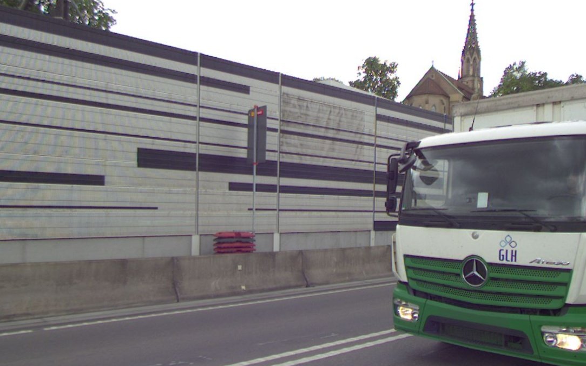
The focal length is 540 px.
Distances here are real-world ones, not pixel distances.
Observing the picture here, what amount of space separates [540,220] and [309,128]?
1005 cm

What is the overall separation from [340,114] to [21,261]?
926cm

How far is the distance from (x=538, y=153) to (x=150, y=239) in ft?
25.8

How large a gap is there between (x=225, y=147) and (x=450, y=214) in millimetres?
7795

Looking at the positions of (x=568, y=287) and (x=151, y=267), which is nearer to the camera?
(x=568, y=287)

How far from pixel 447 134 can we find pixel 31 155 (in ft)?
24.3

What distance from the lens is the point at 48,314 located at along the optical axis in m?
8.41

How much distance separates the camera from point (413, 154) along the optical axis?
609 cm

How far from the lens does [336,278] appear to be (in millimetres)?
13136

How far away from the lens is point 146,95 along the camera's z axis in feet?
37.3

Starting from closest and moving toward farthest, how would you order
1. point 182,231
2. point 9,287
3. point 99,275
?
point 9,287, point 99,275, point 182,231

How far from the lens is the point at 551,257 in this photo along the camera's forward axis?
4971 millimetres

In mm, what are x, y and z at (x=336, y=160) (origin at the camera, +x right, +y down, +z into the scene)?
(1235, -618, 15450)

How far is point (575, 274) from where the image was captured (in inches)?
191

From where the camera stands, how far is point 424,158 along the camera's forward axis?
641cm

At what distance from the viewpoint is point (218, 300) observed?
10.2 metres

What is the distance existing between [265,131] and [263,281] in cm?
390

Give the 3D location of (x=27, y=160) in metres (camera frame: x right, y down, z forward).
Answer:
(-4.85, -0.39, 9.72)

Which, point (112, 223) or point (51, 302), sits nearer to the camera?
point (51, 302)

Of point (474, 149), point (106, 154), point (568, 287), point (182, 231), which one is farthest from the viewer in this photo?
point (182, 231)

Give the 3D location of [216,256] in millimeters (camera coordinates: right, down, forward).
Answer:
(-1577, 1462, 10921)

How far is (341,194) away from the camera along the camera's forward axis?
51.2 ft

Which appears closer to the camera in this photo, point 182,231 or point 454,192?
point 454,192
